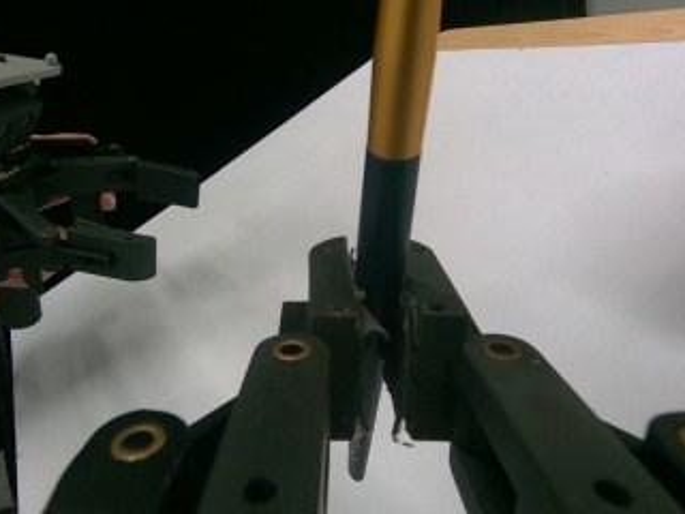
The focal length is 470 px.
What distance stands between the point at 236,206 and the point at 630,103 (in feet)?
1.001

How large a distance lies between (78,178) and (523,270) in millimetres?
253

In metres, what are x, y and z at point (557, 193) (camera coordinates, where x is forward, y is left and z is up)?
(0.263, -0.120, 0.035)

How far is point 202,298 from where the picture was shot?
0.328 m

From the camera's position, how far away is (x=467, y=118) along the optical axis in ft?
1.193

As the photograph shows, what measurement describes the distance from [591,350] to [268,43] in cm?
108.2

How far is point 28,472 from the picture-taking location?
26.6 cm

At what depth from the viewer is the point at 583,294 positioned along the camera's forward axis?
0.685ft

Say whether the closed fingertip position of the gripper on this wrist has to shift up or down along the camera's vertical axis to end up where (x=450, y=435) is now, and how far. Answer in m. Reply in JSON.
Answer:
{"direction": "down", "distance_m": 0.025}

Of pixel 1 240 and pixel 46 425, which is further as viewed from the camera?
pixel 46 425

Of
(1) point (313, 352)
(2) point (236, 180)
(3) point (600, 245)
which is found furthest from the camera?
(2) point (236, 180)

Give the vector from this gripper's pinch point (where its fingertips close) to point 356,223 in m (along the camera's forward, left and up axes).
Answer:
(0.208, -0.005, 0.029)

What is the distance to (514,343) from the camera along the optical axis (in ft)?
0.248

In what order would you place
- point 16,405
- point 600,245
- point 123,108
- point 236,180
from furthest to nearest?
point 123,108, point 236,180, point 16,405, point 600,245

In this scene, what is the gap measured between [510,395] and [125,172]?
10.93 inches

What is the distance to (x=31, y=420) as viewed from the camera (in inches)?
11.83

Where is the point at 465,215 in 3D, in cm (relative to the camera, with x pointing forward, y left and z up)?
(28.1, -7.3, 2.5)

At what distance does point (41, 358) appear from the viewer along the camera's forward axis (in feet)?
1.155

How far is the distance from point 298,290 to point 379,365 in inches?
8.14

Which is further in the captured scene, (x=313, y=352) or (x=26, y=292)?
(x=26, y=292)

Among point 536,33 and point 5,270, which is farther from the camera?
point 536,33

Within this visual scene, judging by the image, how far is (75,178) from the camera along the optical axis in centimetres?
26.7

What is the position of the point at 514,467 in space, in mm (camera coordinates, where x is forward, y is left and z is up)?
(57, -21, -26)

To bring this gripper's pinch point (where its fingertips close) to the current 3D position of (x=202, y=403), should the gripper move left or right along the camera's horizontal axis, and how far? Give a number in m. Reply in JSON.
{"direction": "left", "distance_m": 0.082}

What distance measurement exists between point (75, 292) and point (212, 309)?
182mm

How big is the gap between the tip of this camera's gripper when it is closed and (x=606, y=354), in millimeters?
126

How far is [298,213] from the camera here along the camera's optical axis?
1.193 ft
